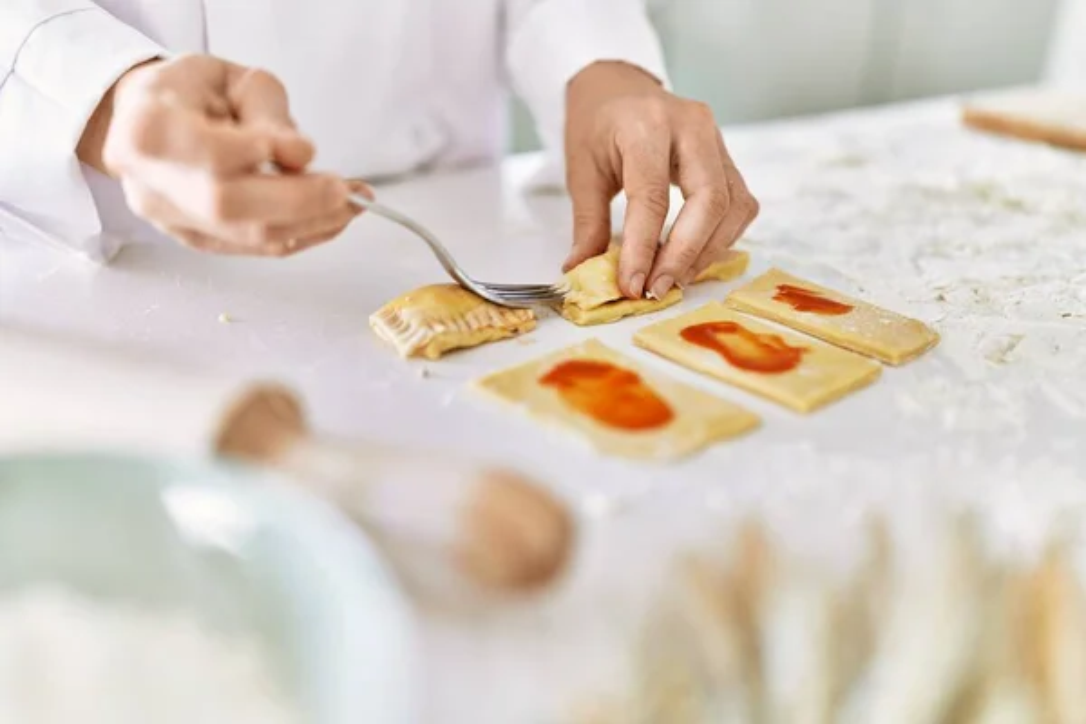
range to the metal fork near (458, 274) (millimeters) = 782
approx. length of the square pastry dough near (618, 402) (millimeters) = 112
